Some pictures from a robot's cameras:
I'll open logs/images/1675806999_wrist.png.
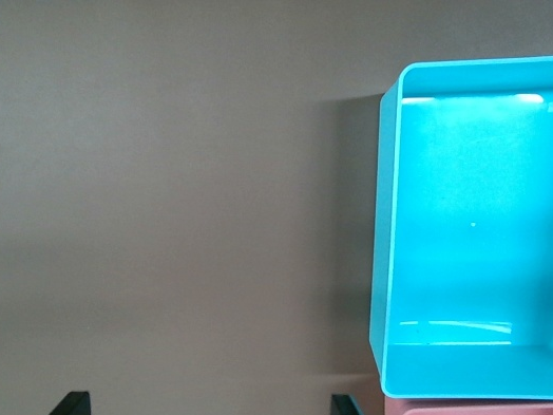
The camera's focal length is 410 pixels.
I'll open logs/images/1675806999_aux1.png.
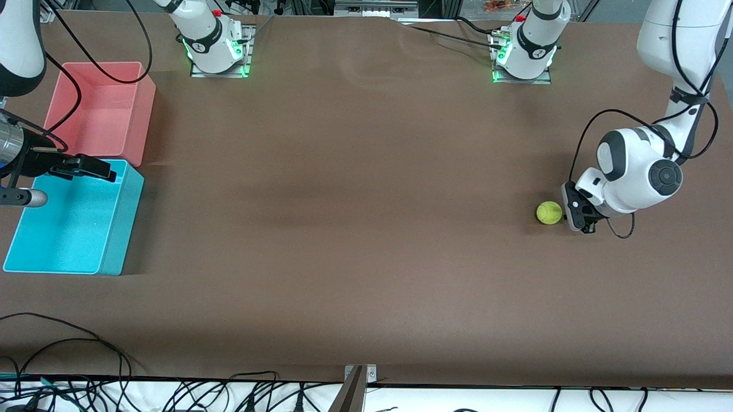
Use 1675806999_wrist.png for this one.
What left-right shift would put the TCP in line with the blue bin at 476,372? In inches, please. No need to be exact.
right: 11
